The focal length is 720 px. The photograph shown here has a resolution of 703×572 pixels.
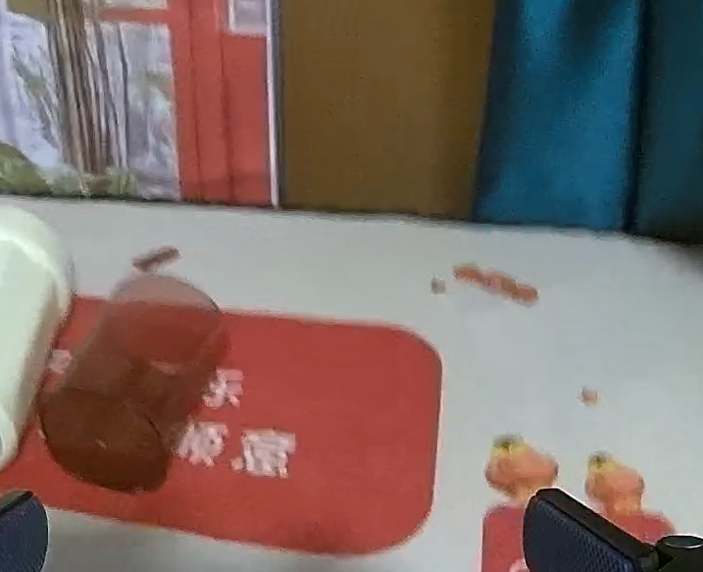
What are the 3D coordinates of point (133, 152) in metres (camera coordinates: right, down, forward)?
(-0.244, -0.153, 0.796)

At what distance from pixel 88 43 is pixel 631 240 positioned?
22.88 inches

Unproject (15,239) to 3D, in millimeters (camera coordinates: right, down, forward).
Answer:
(-181, -26, 367)

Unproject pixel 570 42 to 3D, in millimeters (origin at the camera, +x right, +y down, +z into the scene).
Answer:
(154, -170, 478)

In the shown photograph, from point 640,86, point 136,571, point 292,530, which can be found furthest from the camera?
point 640,86

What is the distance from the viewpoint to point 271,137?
796 millimetres

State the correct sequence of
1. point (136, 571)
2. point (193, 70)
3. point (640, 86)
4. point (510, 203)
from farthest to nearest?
point (193, 70)
point (510, 203)
point (640, 86)
point (136, 571)

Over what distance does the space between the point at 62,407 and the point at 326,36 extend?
0.476 meters

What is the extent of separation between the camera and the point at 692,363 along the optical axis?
41.8cm

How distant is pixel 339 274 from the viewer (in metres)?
0.500

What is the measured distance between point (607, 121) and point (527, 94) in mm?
63

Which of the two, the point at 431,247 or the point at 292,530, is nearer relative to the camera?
the point at 292,530

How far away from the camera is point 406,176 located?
26.05 inches

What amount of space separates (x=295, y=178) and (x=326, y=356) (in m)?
0.405

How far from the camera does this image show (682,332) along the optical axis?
446mm

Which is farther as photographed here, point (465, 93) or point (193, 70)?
point (193, 70)

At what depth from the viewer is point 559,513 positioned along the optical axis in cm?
11.9

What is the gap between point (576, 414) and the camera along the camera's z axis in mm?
378

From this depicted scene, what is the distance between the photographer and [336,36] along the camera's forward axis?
26.05 inches

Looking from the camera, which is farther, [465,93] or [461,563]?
[465,93]

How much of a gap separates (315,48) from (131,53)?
20.7 centimetres

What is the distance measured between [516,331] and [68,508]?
0.279 metres

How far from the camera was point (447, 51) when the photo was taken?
22.55 inches
